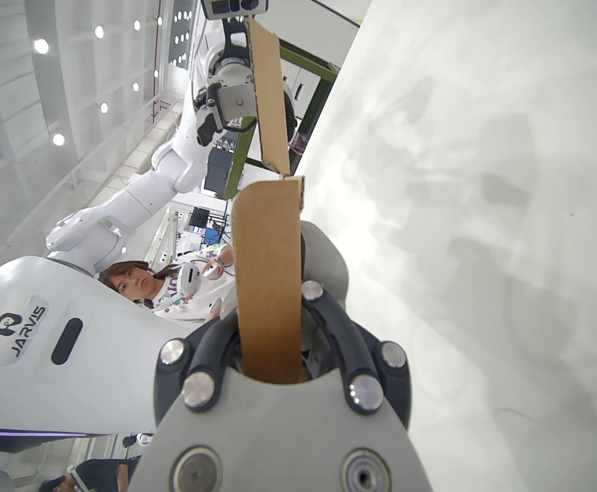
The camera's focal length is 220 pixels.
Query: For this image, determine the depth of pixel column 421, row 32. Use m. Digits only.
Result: 0.285
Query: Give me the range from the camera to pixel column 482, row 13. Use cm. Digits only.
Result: 20.5
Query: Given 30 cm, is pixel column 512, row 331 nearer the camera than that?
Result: Yes
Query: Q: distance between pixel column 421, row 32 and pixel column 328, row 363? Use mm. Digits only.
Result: 414
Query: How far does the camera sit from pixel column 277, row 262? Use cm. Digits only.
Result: 7.7
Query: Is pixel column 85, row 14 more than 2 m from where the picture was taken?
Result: Yes
